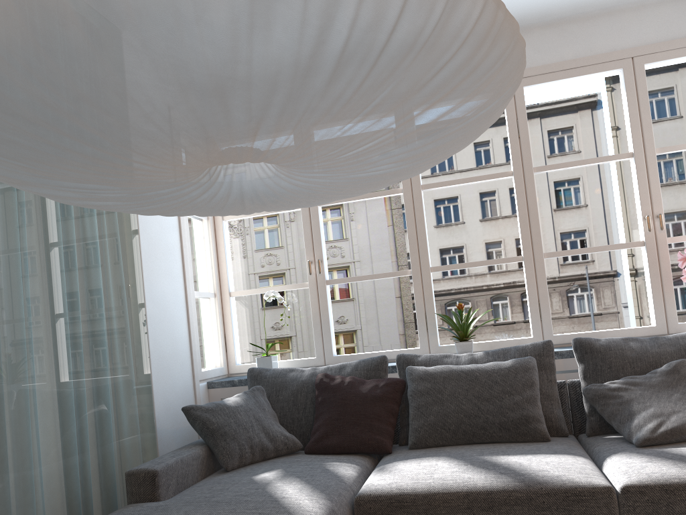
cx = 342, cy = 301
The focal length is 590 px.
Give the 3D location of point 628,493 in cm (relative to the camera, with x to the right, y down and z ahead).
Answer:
(100, 67, 206)

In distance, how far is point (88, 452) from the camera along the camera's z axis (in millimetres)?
2588

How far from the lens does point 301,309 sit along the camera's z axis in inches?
2490

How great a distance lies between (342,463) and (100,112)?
2.02 metres

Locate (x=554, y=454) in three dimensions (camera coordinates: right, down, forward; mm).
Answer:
(881, 636, 2468)

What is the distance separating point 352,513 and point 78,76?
6.06ft

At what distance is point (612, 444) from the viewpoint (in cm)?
257

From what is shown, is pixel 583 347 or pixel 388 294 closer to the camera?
pixel 583 347

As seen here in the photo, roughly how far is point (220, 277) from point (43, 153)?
2850 mm

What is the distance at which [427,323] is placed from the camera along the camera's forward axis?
3753mm

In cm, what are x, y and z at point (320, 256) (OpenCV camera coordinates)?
(-15, -30, 392)

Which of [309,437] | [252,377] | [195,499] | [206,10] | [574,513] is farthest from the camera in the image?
[252,377]

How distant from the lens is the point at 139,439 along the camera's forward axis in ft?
9.73

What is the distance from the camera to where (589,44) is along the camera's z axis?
3.57m

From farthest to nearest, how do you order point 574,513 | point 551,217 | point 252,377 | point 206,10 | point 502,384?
point 551,217
point 252,377
point 502,384
point 574,513
point 206,10

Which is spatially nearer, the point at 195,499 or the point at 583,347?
the point at 195,499

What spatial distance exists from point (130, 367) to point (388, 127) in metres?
2.16

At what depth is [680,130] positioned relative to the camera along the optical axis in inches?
1839

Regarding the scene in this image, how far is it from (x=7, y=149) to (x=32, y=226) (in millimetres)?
1300

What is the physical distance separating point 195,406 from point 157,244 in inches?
38.1

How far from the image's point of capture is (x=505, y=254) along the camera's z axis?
185 feet

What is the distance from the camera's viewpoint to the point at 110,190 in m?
1.47

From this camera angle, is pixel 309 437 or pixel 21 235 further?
pixel 309 437
